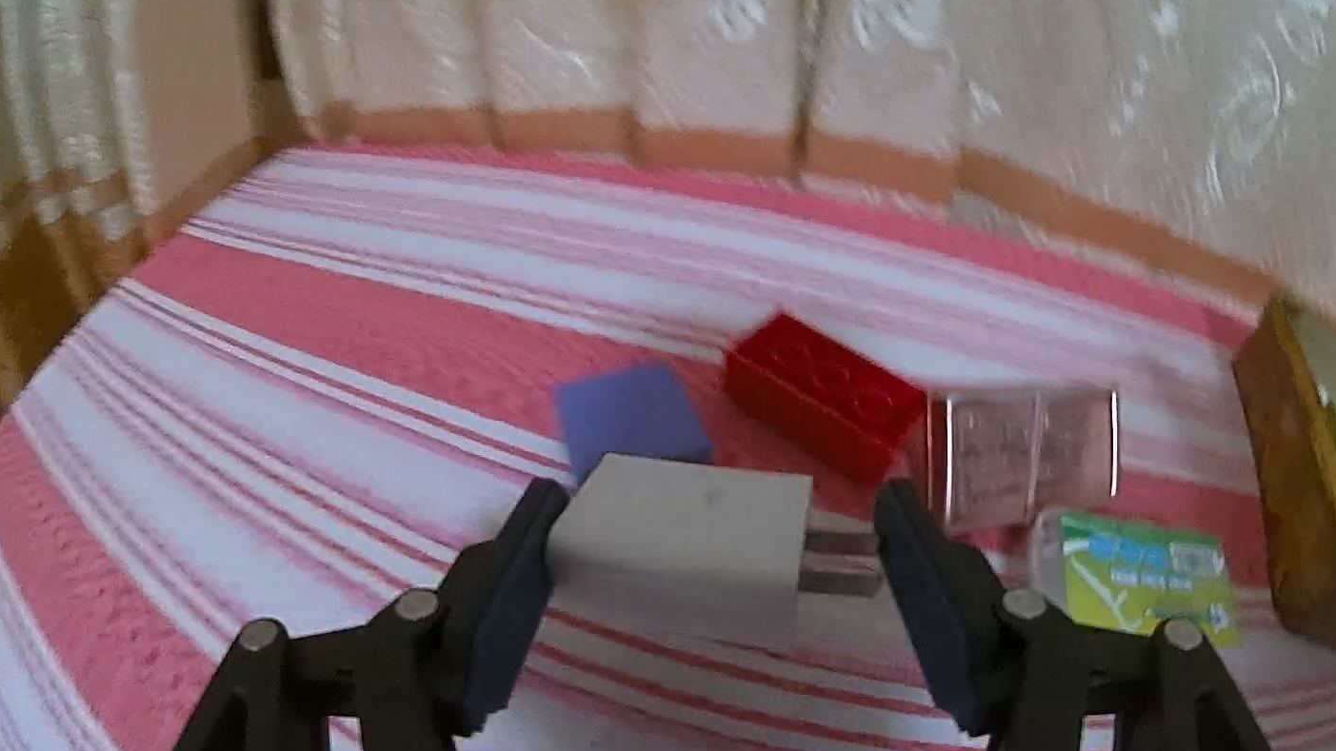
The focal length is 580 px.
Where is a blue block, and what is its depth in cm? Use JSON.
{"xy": [639, 409], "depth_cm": 16.9}
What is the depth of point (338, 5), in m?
0.282
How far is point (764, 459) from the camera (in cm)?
18.4
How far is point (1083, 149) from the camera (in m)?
0.281
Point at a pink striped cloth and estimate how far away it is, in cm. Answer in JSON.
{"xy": [310, 401], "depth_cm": 17.9}
